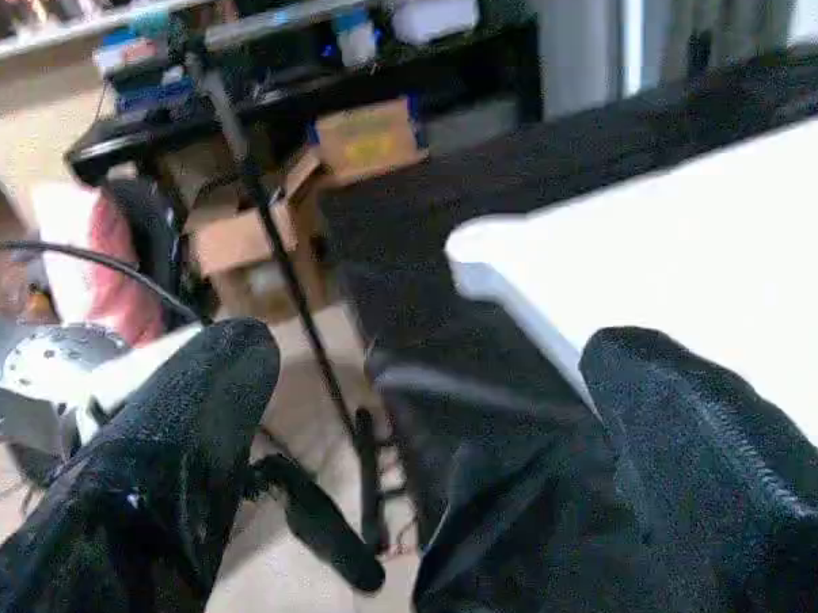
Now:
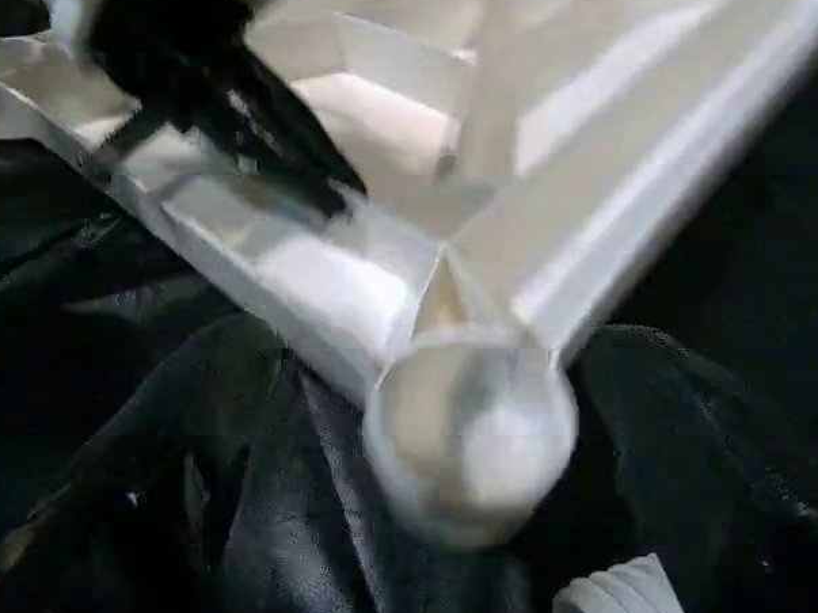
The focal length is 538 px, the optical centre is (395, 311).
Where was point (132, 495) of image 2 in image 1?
on the gripper
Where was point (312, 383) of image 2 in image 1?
out of view
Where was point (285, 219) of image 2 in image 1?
out of view
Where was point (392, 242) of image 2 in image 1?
out of view
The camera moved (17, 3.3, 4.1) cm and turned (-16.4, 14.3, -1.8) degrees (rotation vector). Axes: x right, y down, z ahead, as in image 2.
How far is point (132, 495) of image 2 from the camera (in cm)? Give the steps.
In image 1: it moves with the camera, so can't triangulate
Depth by eye ≈ 6.0 cm
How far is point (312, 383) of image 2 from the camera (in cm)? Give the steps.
In image 1: out of view, so can't triangulate
Depth by eye ≈ 19.7 cm
